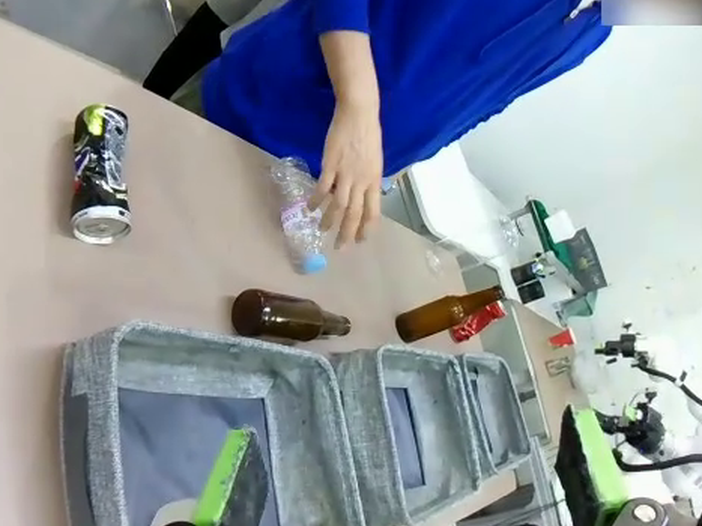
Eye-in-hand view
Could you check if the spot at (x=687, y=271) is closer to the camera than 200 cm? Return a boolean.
false

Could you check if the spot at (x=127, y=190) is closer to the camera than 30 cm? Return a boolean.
false

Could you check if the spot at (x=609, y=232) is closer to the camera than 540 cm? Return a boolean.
true

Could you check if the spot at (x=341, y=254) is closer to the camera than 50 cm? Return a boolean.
false

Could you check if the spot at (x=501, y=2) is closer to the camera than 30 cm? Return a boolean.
false

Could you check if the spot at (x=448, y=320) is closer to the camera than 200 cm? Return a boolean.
true

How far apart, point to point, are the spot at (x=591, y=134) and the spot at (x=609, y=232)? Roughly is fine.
76 cm

